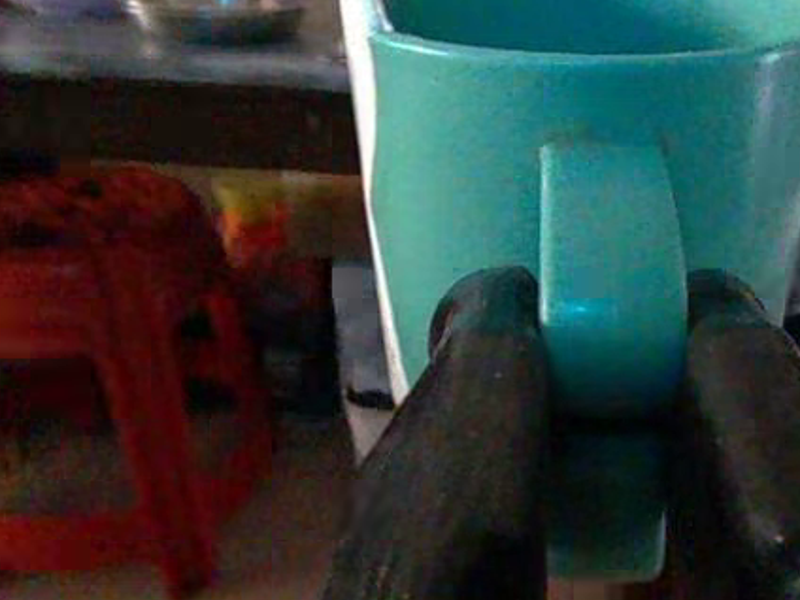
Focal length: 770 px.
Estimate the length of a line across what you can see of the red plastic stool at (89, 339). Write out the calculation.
Real span ≈ 48.3 cm
Opposite edges: (65, 175), (122, 561)
Span in pixels = √((122 - 65)² + (561 - 175)²) = 390 px
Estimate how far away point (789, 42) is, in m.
0.100
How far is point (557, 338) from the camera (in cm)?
7.5
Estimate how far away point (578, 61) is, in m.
0.088
